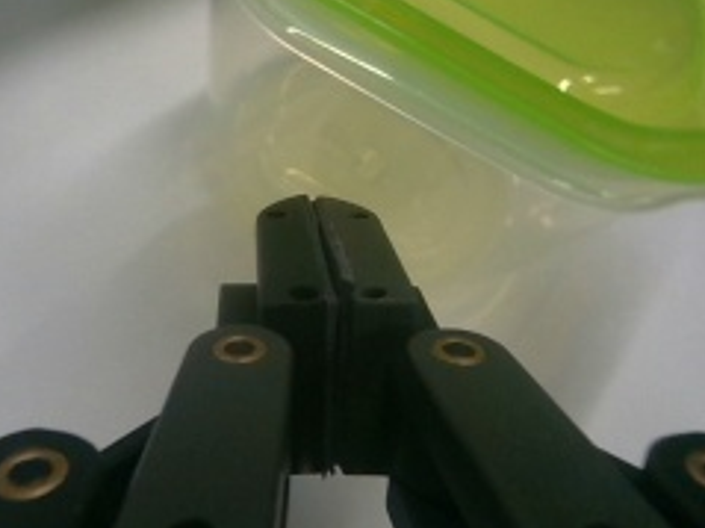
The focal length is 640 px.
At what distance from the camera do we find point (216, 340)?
76mm

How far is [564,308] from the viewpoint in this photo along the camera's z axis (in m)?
0.152

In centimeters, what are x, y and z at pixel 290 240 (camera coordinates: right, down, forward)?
(-1.0, -0.4, 10.0)

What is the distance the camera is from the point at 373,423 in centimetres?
8.5

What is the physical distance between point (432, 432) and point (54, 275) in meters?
0.076

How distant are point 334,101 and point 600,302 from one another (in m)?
0.078

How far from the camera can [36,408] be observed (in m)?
0.098

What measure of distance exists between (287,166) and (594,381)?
0.080 m

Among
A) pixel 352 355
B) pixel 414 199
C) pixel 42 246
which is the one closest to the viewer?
pixel 352 355

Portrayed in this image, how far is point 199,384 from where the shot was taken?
6.8 centimetres

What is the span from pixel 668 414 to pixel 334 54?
0.113m

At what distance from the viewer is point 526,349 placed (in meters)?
0.142

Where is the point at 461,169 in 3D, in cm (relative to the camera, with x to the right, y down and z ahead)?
(2.6, -2.3, 16.2)

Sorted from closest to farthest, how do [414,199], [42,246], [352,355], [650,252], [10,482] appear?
[10,482], [352,355], [42,246], [414,199], [650,252]

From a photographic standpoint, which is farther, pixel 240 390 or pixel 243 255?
pixel 243 255

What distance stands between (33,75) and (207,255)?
0.182 feet

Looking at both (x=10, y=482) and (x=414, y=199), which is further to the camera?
(x=414, y=199)

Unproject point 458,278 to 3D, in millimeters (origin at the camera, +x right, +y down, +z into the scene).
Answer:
(22, 3, 140)

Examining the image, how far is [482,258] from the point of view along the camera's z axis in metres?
0.148

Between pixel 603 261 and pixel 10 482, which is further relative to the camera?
pixel 603 261

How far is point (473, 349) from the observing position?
0.260 ft

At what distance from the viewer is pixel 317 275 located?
0.091 m
